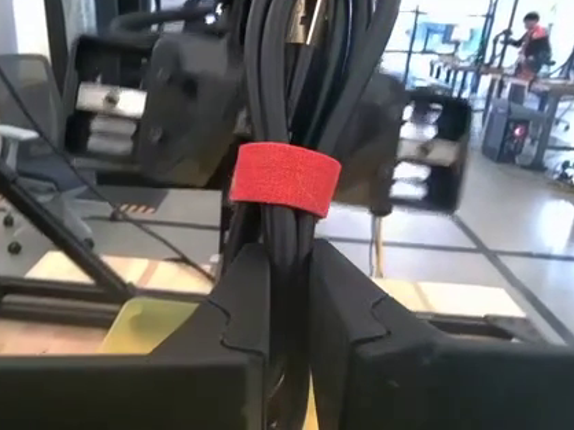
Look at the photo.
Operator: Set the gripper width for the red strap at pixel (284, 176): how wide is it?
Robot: 1.3 centimeters.
